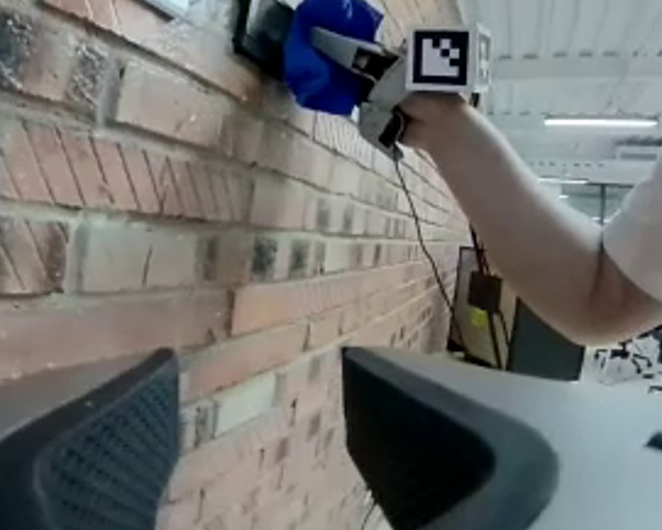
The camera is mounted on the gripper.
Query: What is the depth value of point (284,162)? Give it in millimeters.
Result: about 416 mm
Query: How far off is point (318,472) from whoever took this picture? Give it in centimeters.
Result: about 73 cm
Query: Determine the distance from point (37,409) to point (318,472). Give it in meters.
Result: about 0.76 m
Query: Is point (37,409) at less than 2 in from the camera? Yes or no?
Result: no
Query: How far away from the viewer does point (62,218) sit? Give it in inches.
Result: about 8 in
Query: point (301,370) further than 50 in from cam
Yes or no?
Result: no
